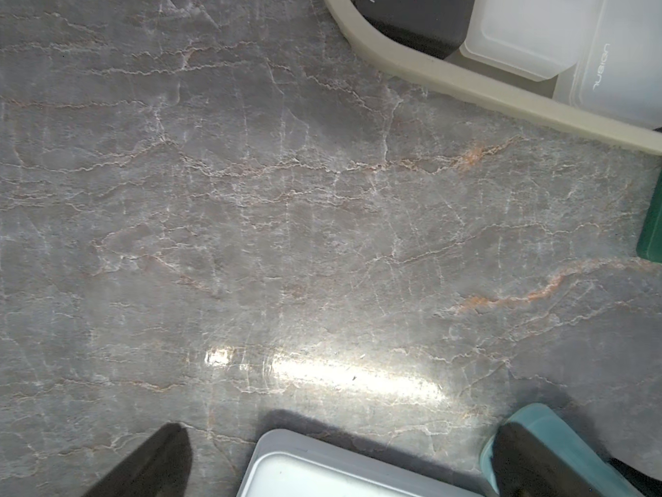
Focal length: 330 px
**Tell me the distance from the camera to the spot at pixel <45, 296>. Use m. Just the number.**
0.225

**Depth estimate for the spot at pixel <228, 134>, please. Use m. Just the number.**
0.218

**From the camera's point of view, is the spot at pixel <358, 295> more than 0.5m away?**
No.

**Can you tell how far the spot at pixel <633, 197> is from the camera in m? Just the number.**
0.245

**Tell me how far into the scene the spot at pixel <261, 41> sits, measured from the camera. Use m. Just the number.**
0.212

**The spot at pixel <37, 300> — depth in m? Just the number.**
0.225

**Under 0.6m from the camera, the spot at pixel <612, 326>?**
Yes.

